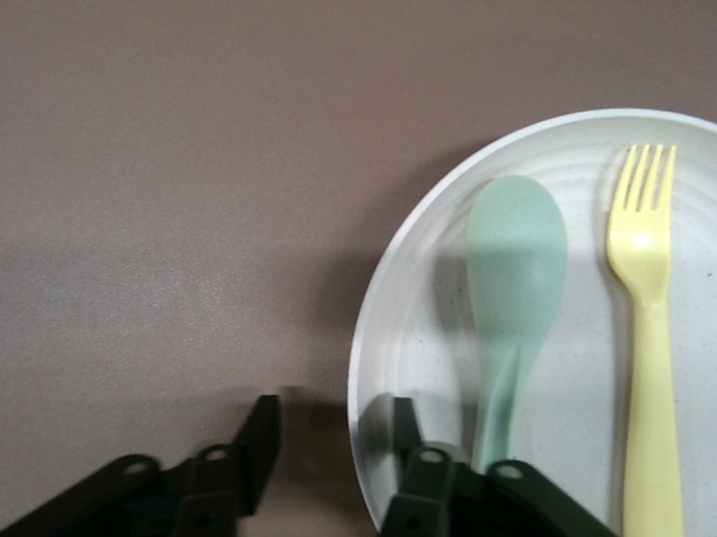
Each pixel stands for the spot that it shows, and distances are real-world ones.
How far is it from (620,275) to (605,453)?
0.071 m

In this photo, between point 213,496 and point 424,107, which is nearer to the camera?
point 213,496

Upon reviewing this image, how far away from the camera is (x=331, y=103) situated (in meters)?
0.176

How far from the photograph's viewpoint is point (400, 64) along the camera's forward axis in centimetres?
17.9

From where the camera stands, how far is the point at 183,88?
0.570 feet

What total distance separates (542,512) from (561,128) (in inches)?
5.05

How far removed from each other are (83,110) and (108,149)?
0.062ft

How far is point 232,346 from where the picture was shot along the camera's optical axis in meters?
0.167

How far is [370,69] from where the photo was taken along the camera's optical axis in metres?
0.178

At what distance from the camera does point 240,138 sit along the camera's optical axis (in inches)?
6.82

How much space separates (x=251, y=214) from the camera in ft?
0.562

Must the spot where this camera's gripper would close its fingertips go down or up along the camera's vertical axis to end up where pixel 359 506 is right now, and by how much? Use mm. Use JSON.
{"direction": "down", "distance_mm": 28}

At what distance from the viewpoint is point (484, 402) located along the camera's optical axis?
0.165m

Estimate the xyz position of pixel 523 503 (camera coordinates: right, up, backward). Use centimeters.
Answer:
(3.7, -5.3, -9.9)

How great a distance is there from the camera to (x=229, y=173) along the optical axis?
172 mm

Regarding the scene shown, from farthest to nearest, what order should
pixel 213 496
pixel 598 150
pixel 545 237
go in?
pixel 598 150
pixel 545 237
pixel 213 496

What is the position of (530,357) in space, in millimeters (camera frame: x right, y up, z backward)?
(61, -30, -155)

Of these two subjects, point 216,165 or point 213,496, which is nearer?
point 213,496

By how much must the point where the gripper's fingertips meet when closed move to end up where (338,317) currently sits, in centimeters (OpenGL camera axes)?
(0.1, 4.5, -0.7)

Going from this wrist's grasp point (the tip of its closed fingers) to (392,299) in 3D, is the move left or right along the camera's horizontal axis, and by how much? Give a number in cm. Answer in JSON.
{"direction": "right", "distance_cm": 2.2}

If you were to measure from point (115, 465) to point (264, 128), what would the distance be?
0.419 feet

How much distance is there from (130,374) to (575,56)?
8.78 inches

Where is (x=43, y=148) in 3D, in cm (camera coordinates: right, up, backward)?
(-12.5, 4.9, -16.9)

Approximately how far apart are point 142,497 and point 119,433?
0.067m

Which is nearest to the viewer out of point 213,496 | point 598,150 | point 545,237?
point 213,496

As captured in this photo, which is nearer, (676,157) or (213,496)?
(213,496)

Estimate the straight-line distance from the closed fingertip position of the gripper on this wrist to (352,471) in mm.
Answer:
16
